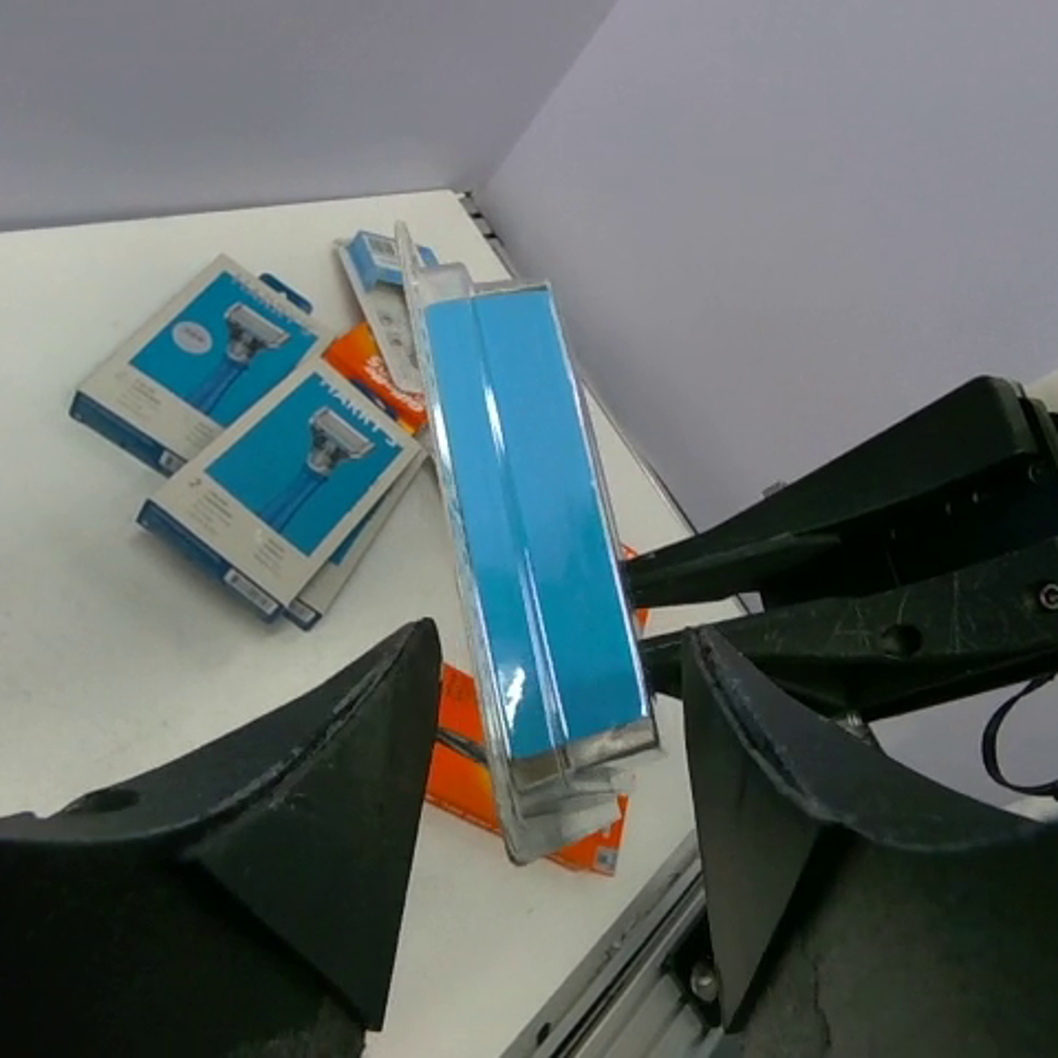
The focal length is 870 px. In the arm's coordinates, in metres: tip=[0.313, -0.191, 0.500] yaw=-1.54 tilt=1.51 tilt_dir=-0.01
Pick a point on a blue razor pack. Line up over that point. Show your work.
Blue razor pack: pixel (565, 704)
Where the gripper would land: (71, 975)
Gap right in the picture: about -0.006 m (measured parallel to the ground, though from here the point appears right of the landing spot)
Gap up in the picture: about -0.017 m (measured parallel to the ground, though from here the point appears above the landing spot)
Picture right, in the arm's axes = (cos(yaw), sin(yaw)) = (cos(-1.54), sin(-1.54)) = (0.031, -1.000)
Picture up, in the arm's axes = (-sin(yaw), cos(yaw)) = (1.000, 0.031)
Move = gap right * picture right + gap up * picture up = -0.006 * (0.031, -1.000) + (-0.017) * (1.000, 0.031) = (-0.017, 0.005) m
Goal = tip + move = (0.313, -0.191) + (-0.017, 0.005) = (0.296, -0.186) m
Length of the move = sqrt((-0.017)^2 + 0.005^2) = 0.018 m
Lined up already (within 0.02 m)? 0.018 < 0.02, so yes
